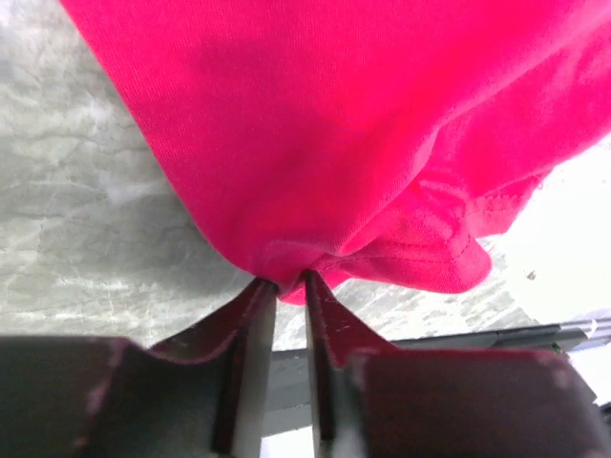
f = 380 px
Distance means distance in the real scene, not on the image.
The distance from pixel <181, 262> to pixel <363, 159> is 0.070 metres.
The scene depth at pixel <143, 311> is 0.140 metres.
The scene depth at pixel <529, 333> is 0.368 metres.
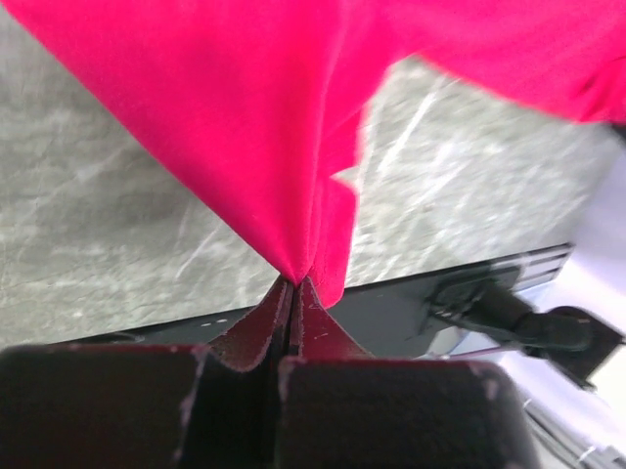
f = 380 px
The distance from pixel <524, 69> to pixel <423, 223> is 0.144 metres.
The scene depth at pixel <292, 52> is 0.176 metres.
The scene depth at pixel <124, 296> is 0.203 metres.
